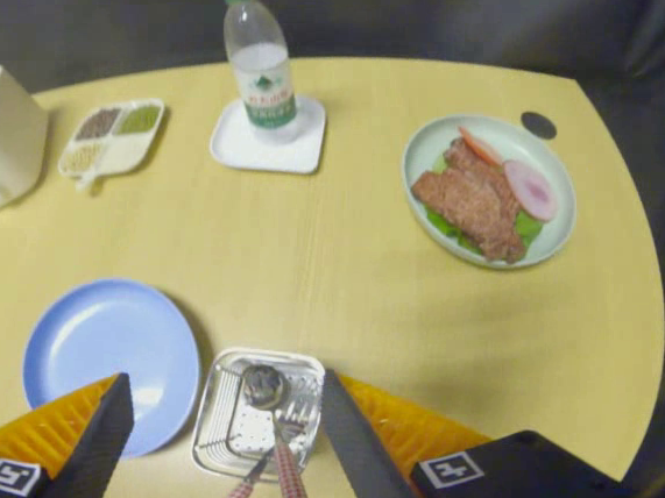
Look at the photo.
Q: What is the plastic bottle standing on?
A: The bottle is standing on a small white dish.
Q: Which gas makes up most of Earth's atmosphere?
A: Nitrogen
Q: Range to the blue plate @ (106,347)? Measure in inches.
A: 12.2 in
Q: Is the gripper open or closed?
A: The gripper is open, with its two jaws spread apart.
Q: I'd like to know how much farther the white coaster @ (264,153) is than the tabletop @ (316,265) from where the camera is. Measure in inches.
A: 2.5 in
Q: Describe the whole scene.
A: A pale yellow table holds a plate of meat with garnishes, a clear bottle on a white dish, a divided dish with small grains or seeds, and an empty blue plate. Near the front is a metal basket or tray with a dark round object and some utensils in it. Gripper jaws with orange parts reach in from the bottom edge.
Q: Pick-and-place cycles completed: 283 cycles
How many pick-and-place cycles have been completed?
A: 283 cycles have been completed.
